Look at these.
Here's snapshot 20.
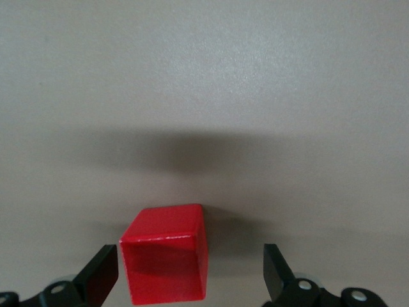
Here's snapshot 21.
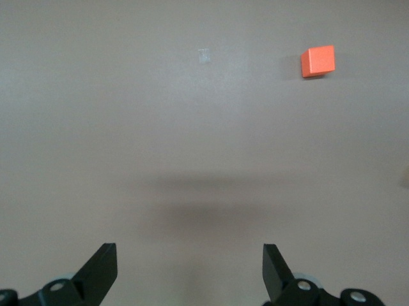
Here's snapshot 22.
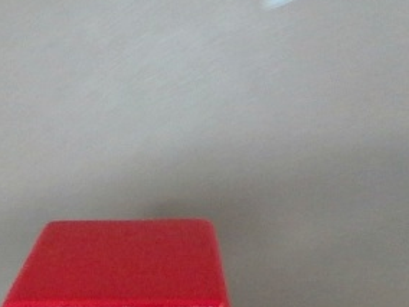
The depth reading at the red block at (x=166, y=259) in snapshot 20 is 5.8 inches.
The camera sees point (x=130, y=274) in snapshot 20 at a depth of 5.9 inches.
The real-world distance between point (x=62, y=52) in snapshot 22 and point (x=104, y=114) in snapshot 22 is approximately 1.4 inches.
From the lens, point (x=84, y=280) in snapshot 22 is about 5.2 inches away.
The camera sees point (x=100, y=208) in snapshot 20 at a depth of 7.6 inches.
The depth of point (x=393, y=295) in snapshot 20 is 7.9 inches.
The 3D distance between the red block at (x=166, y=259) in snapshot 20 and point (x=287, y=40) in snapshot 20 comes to 6.4 inches.
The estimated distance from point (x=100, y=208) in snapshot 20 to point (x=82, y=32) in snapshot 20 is 5.1 inches.
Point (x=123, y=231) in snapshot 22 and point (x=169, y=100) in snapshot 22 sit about 4.1 inches from each other.
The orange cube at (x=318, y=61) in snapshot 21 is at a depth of 19.2 inches.
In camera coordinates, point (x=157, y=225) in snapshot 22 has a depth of 6.7 inches.
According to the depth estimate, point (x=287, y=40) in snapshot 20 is 6.5 inches from the camera.
